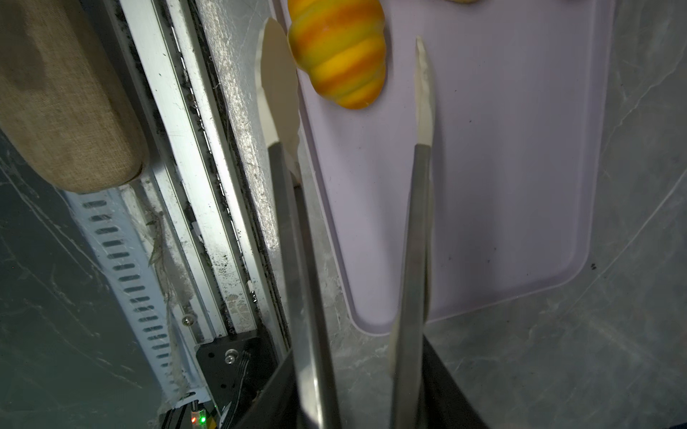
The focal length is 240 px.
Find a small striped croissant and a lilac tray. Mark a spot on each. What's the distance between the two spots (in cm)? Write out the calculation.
Small striped croissant: pixel (337, 43), depth ≈ 14.9 cm
Lilac tray: pixel (519, 57), depth ≈ 20.8 cm
Difference in the image plane ≈ 15.3 cm
Depth difference = 20.8 − 14.9 = 5.9 cm
Distance = √(difference in the image plane² + depth difference²) = √(15.3² + 5.9²) = 16.4 cm
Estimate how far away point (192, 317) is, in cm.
23.3
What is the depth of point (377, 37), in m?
0.159
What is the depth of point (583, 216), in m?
0.265
